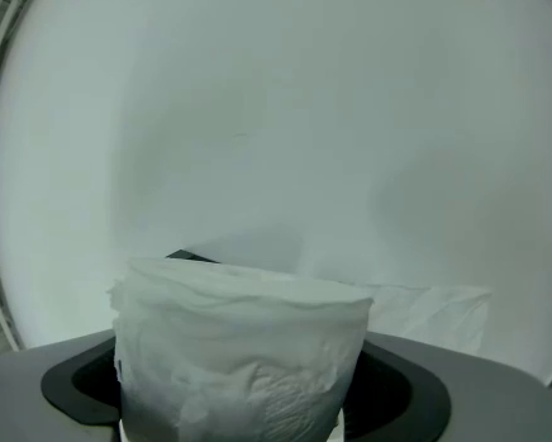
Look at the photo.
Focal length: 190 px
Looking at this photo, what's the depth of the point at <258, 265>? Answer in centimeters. 18.4 cm
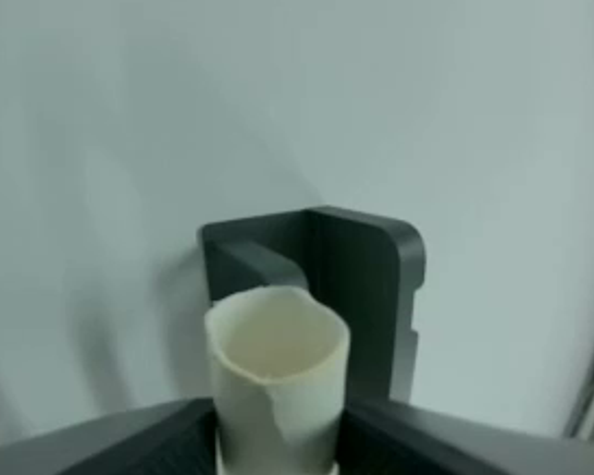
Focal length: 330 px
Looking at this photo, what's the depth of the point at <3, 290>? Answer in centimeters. 14.5 cm
